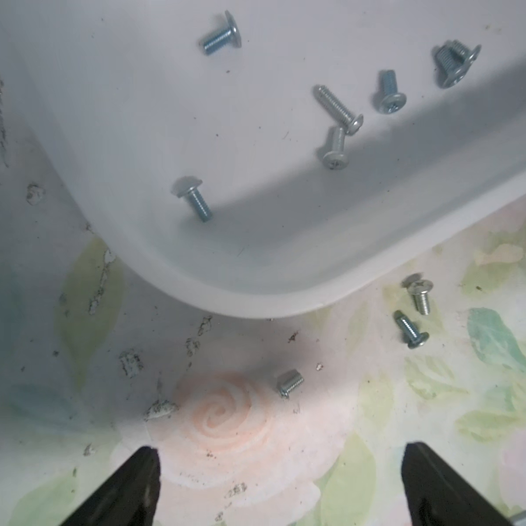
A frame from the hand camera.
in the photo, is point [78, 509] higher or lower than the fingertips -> lower
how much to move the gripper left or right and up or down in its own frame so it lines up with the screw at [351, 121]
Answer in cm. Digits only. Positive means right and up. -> (3.1, 8.8)
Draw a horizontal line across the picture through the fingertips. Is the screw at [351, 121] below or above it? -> above
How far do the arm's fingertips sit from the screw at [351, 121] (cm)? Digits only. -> 12.8
